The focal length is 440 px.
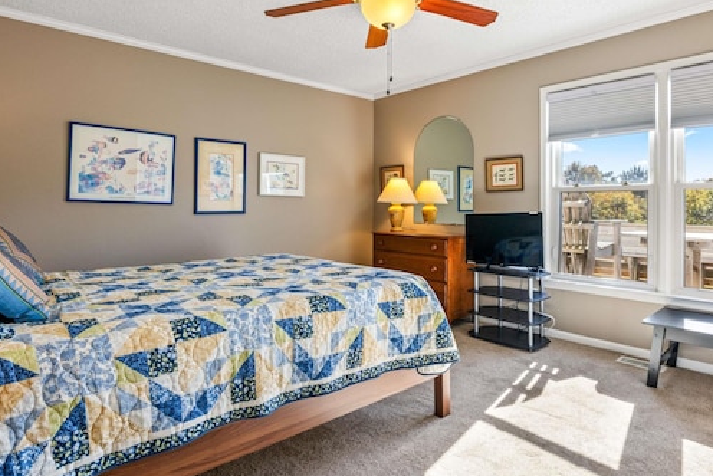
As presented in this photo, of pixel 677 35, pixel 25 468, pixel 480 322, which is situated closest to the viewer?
pixel 25 468

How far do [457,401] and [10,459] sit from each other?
205cm

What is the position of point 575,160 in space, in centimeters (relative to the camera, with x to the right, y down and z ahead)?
(187, -66, 366)

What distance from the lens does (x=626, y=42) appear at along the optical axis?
3204 millimetres

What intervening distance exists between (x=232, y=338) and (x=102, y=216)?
251 centimetres

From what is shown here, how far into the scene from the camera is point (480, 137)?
4214mm

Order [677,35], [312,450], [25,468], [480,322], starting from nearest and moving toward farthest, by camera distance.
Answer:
[25,468]
[312,450]
[677,35]
[480,322]

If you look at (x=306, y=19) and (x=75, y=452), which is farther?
(x=306, y=19)

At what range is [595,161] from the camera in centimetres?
354

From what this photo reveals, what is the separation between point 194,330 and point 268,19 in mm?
2451

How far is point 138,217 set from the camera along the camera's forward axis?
12.5 feet

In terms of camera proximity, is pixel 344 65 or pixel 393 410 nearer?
pixel 393 410

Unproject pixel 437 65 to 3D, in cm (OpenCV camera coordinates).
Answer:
(79, -167, 416)

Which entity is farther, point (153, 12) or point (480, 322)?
point (480, 322)

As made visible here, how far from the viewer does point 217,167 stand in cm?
418

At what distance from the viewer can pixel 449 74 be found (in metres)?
4.38

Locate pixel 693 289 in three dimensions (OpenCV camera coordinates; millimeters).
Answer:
(2392, 365, 3067)

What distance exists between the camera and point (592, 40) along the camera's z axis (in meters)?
3.37

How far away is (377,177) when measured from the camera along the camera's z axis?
5.38m

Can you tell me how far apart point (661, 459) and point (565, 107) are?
267 centimetres

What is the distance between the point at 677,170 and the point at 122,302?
355cm

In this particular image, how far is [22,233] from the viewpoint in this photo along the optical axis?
332 cm

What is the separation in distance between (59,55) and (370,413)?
11.1 ft
